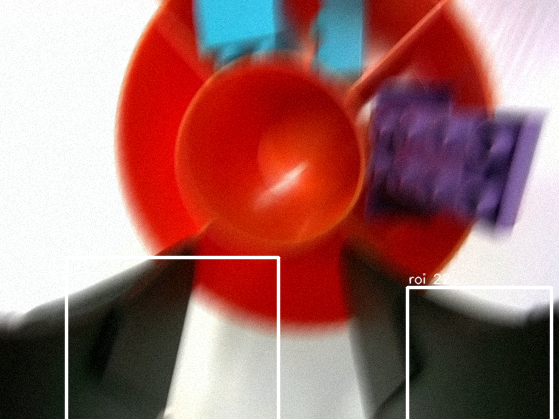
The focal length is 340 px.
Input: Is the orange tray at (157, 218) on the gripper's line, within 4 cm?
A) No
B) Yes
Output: A) No
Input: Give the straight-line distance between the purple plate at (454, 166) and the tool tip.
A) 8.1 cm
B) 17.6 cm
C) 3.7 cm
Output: A) 8.1 cm
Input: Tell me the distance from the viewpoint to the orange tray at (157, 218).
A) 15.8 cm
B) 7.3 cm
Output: A) 15.8 cm
